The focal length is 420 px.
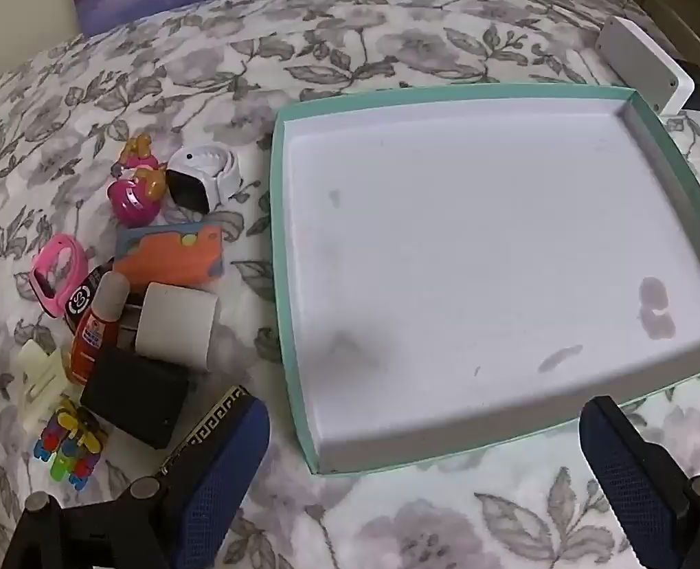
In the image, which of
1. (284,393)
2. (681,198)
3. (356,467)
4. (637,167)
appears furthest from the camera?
(637,167)

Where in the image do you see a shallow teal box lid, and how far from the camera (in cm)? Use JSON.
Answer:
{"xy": [685, 171], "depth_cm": 23.5}

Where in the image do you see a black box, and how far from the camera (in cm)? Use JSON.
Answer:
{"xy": [135, 398], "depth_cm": 19.3}

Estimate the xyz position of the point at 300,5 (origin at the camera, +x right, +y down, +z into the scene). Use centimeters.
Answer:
(-6.6, -30.1, 38.6)

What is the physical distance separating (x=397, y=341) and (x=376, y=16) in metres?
0.327

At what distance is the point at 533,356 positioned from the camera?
213 mm

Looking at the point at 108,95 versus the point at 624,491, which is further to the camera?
the point at 108,95

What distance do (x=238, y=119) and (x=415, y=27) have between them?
0.194 metres

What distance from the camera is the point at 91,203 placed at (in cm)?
29.3

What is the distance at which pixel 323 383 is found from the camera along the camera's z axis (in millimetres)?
219

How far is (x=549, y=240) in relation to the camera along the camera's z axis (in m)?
0.243

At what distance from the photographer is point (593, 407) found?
86 millimetres

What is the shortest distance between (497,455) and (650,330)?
127 millimetres

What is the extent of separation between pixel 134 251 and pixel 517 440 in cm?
24.3

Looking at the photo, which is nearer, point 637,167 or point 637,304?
point 637,304

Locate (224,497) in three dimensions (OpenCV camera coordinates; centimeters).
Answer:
(-2.9, 4.6, 8.2)

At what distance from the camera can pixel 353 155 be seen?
28.1 cm

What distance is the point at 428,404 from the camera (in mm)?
210

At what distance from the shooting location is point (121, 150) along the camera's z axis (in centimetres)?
31.5
